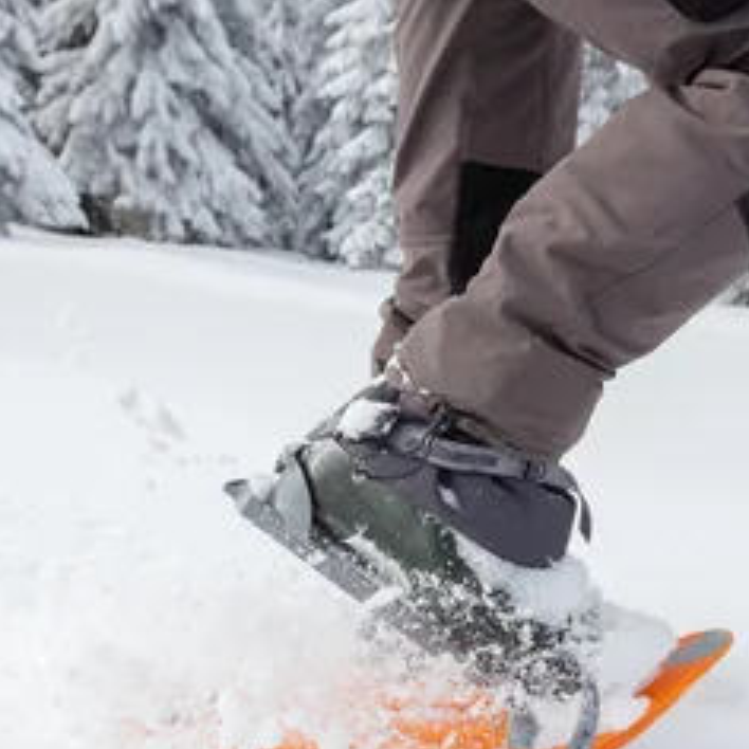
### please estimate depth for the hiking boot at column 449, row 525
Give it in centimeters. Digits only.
82.4

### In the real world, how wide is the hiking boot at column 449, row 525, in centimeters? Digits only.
13.2

